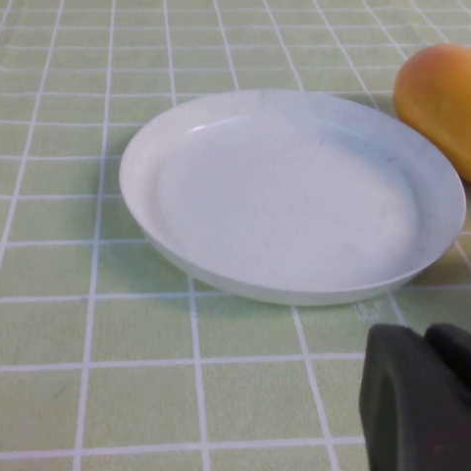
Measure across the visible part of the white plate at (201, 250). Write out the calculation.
Real size ≈ 17.9 cm
Edge pixels: (122, 192), (465, 203)
Size in pixels = √((465 − 122)² + (203 − 192)²) = 343 px
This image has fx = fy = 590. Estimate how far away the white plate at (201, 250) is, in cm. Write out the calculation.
Depth = focal length × real size / size in pixels = 590 × 17.9 / 343 = 30.8 cm
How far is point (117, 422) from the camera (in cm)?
23.7
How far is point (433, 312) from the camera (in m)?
0.28
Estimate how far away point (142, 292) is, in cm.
28.9
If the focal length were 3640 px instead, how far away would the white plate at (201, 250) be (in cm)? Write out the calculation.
Depth = focal length × real size / size in pixels = 3640 × 17.9 / 343 = 190.0 cm
